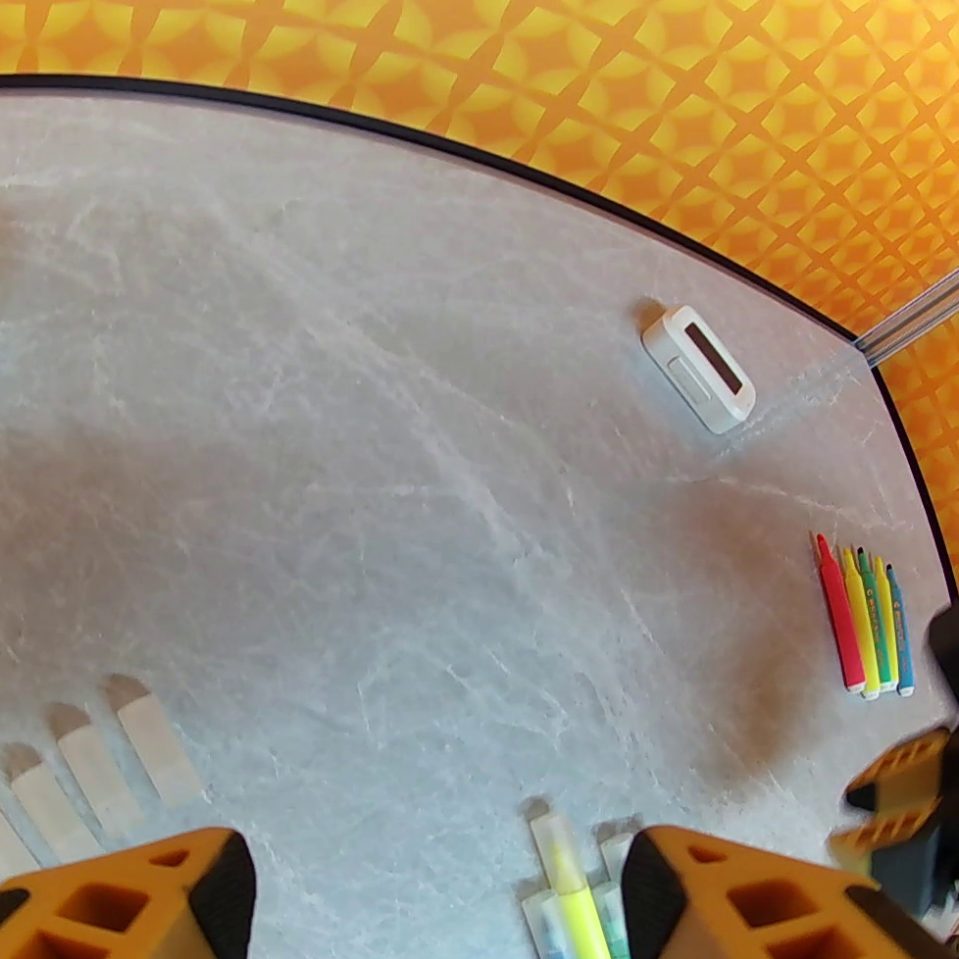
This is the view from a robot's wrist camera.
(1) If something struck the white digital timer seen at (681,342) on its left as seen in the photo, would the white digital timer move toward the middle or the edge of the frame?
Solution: The edge.
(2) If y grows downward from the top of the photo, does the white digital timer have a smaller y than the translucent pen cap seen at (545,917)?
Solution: Yes.
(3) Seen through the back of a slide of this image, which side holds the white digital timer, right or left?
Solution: Left.
